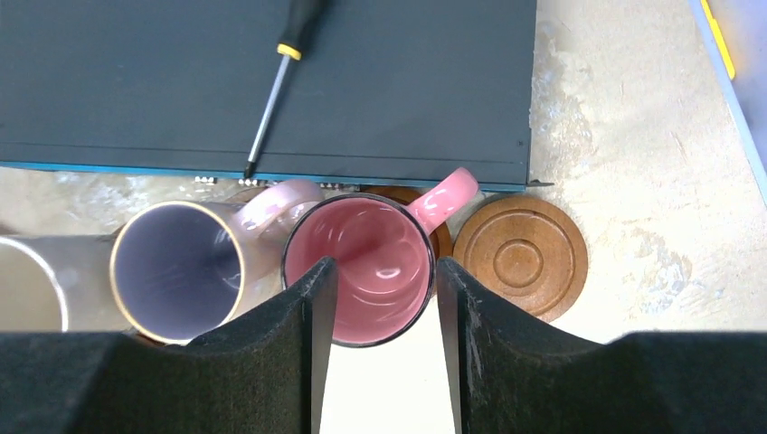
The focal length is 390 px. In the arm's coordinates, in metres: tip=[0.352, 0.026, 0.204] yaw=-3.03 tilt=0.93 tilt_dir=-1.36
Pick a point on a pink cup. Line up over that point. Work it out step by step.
Pink cup: pixel (395, 253)
Going straight down, the gripper lands at: (421, 246)
Gap right in the picture ≈ -0.020 m
Gap up in the picture ≈ -0.006 m
Picture right, in the arm's axes = (cos(yaw), sin(yaw)) = (cos(-3.03), sin(-3.03)) = (-0.994, -0.111)
Picture up, in the arm's axes = (-sin(yaw), cos(yaw)) = (0.111, -0.994)
Move = gap right * picture right + gap up * picture up = -0.020 * (-0.994, -0.111) + (-0.006) * (0.111, -0.994) = (0.019, 0.008) m
New position = tip + move = (0.352, 0.026) + (0.019, 0.008) = (0.371, 0.034) m
Length of the move = sqrt(0.019^2 + 0.008^2) = 0.021 m
Already lined up (within 0.02 m)? 0.021 >= 0.02, so no
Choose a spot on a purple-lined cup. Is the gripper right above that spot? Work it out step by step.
Purple-lined cup: pixel (198, 249)
Going straight down, the gripper lands at: (421, 246)
Gap right in the picture ≈ -0.167 m
Gap up in the picture ≈ 0.000 m
Picture right, in the arm's axes = (cos(yaw), sin(yaw)) = (cos(-3.03), sin(-3.03)) = (-0.994, -0.111)
Picture up, in the arm's axes = (-sin(yaw), cos(yaw)) = (0.111, -0.994)
Move = gap right * picture right + gap up * picture up = -0.167 * (-0.994, -0.111) + 0.000 * (0.111, -0.994) = (0.166, 0.019) m
New position = tip + move = (0.352, 0.026) + (0.166, 0.019) = (0.518, 0.045) m
Length of the move = sqrt(0.166^2 + 0.019^2) = 0.167 m
Lined up (within 0.02 m)? 0.167 >= 0.02, so no
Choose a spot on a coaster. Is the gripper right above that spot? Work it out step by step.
Coaster: pixel (520, 244)
Going straight down, the gripper lands at: (421, 246)
Gap right in the picture ≈ 0.083 m
Gap up in the picture ≈ 0.001 m
Picture right, in the arm's axes = (cos(yaw), sin(yaw)) = (cos(-3.03), sin(-3.03)) = (-0.994, -0.111)
Picture up, in the arm's axes = (-sin(yaw), cos(yaw)) = (0.111, -0.994)
Move = gap right * picture right + gap up * picture up = 0.083 * (-0.994, -0.111) + 0.001 * (0.111, -0.994) = (-0.082, -0.010) m
New position = tip + move = (0.352, 0.026) + (-0.082, -0.010) = (0.270, 0.016) m
Length of the move = sqrt((-0.082)^2 + (-0.010)^2) = 0.083 m
Lined up (within 0.02 m)? 0.083 >= 0.02, so no
